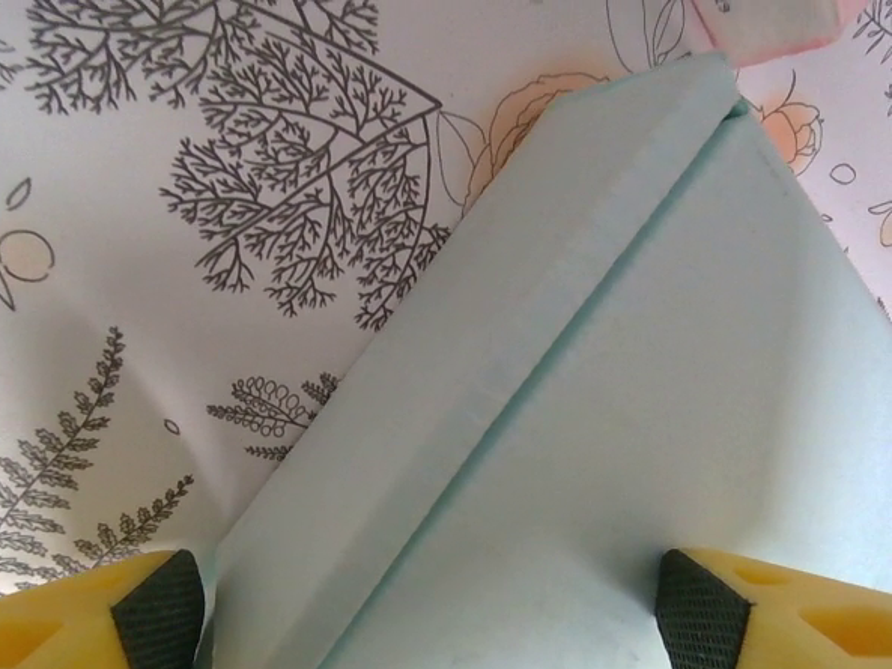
(1) Would a gripper nudging the pink tissue packet near (757, 30) straight to the image's vertical midline push it right or left?
Solution: left
(2) Would rotating the camera to the right push the pale teal paper box near (637, 364) further from the centre of view?
Solution: no
(3) Drag the pale teal paper box near (637, 364) horizontally toward the nearest side edge of the frame. Which of its sides is at the back, right or left?
Solution: left
